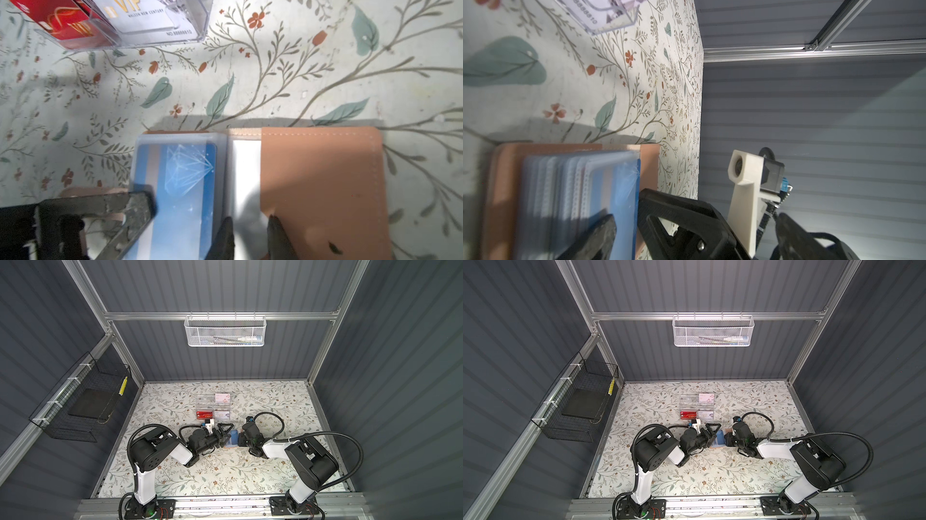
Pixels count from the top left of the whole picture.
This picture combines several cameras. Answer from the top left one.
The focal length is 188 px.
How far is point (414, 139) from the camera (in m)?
0.089
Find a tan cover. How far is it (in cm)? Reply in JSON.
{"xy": [321, 189], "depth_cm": 9.0}
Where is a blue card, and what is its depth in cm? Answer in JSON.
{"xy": [182, 189], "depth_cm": 10.3}
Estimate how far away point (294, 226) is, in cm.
9.0
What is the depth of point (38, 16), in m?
0.185
